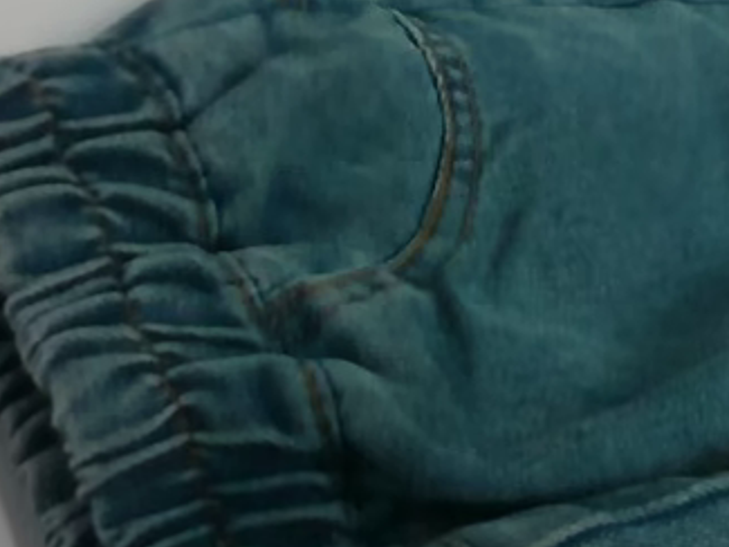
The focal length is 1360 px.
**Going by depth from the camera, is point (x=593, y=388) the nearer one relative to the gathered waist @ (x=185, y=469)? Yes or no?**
No

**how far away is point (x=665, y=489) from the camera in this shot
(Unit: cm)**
~24.0 cm

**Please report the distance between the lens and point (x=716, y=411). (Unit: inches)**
~10.0 in

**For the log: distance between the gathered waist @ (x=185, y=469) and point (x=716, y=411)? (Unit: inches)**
~4.2 in

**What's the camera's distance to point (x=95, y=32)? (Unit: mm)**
~273 mm

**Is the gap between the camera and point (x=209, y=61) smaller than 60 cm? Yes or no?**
Yes

